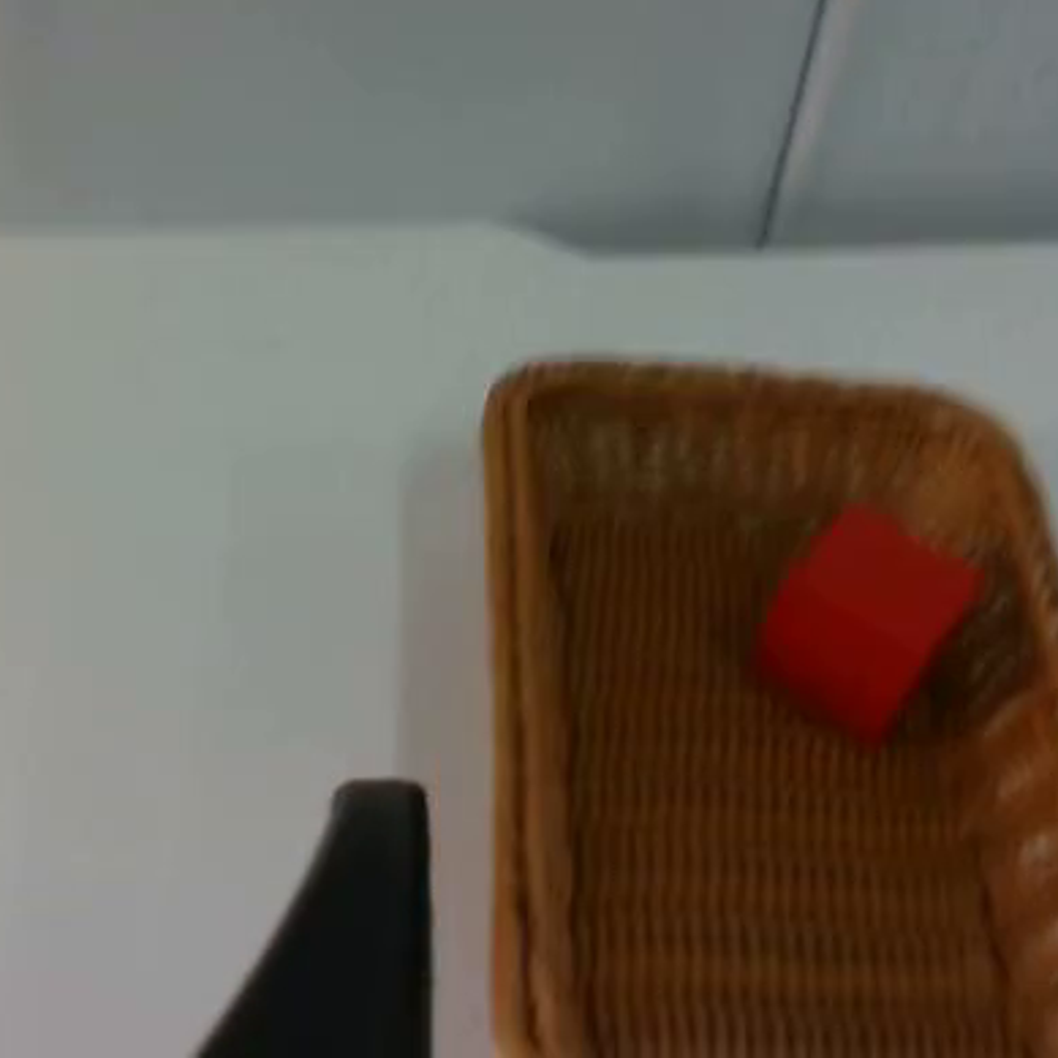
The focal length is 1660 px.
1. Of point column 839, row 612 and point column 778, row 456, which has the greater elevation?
Point column 839, row 612.
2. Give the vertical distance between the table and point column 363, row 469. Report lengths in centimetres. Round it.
0 cm.
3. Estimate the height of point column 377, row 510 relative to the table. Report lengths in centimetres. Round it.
0 cm.
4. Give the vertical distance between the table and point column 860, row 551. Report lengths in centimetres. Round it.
7 cm.
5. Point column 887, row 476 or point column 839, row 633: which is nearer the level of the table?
Point column 887, row 476.
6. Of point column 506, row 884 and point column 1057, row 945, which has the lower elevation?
Point column 1057, row 945.
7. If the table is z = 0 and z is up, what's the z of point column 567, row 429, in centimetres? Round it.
4 cm.
